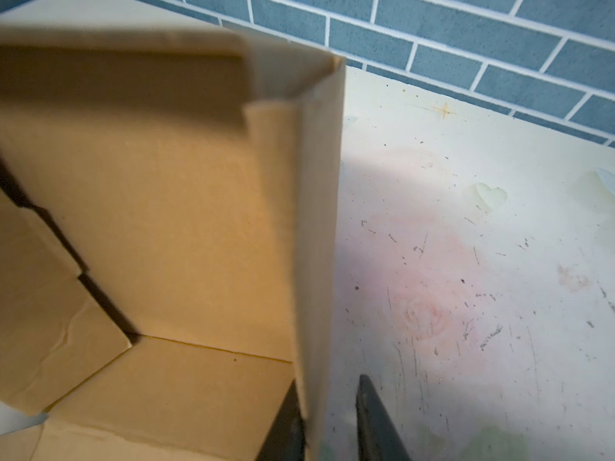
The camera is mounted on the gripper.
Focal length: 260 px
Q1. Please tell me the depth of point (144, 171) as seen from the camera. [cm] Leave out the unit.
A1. 10.6

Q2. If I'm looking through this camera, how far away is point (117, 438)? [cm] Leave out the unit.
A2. 14.4

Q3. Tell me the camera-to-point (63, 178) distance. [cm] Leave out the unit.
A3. 11.8

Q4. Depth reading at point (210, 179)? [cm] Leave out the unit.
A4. 10.1

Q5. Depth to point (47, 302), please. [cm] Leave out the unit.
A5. 13.3

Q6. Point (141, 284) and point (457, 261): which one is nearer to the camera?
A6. point (141, 284)

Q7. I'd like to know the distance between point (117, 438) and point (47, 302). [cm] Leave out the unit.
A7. 7.6

